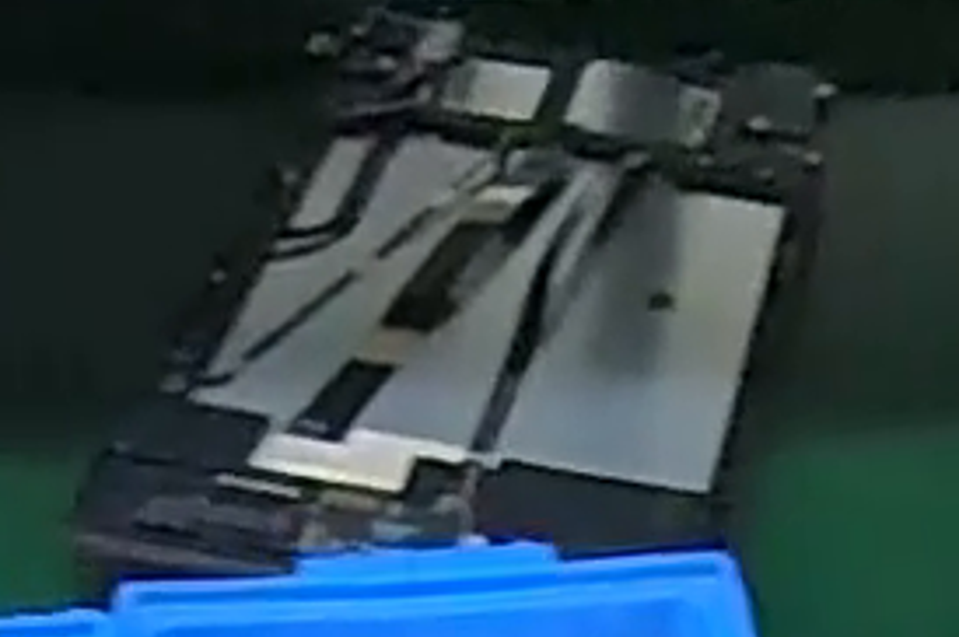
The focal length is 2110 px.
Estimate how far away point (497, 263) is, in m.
0.553
